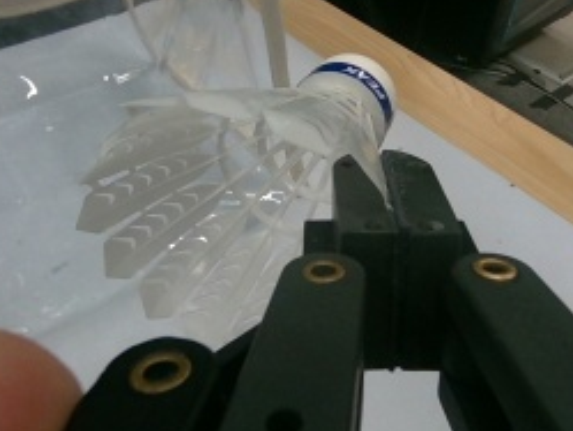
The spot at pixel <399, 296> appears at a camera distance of 8.5 centimetres.
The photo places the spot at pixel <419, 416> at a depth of 25.1 centimetres.
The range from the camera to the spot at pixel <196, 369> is 6.3 centimetres.
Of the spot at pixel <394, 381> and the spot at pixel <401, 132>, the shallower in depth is the spot at pixel <394, 381>.
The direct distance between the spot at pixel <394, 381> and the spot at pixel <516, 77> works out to 160.6 centimetres.
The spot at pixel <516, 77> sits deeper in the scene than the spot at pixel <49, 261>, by 126.7 centimetres.
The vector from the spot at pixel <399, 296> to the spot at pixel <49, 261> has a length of 29.0 centimetres.
